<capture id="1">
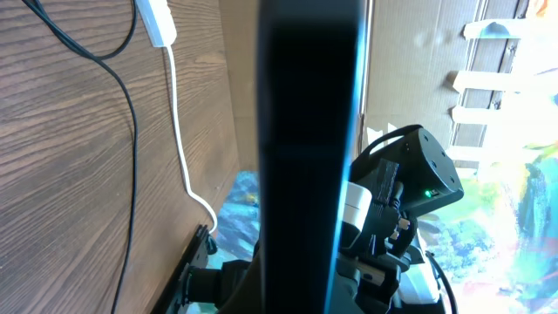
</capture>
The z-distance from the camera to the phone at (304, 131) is 44 millimeters.
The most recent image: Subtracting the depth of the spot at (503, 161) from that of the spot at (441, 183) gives -768 millimeters.
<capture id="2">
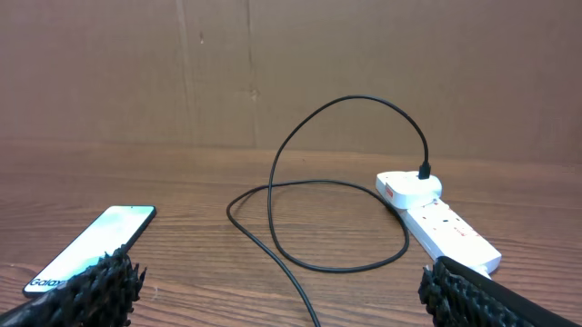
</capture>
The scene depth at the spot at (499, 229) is 385 millimeters.
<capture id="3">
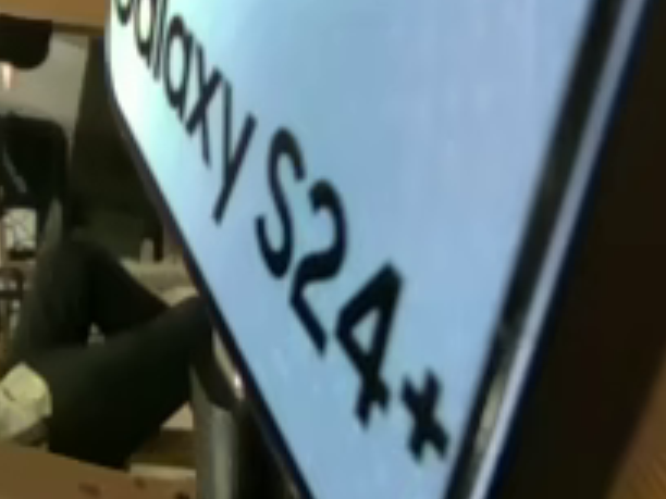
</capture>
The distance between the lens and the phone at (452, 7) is 45 millimeters.
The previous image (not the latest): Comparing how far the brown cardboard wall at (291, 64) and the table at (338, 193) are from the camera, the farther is the brown cardboard wall.
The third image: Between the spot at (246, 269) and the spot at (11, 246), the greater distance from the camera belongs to the spot at (11, 246).
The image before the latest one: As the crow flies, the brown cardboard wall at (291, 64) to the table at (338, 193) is 269 millimeters.
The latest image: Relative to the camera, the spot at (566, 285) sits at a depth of 40 millimeters.
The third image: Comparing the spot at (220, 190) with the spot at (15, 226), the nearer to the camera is the spot at (220, 190).
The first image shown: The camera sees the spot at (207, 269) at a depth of 557 millimeters.
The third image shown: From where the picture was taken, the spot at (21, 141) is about 3508 millimeters away.
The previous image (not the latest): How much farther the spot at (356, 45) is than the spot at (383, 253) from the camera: 190 millimeters.
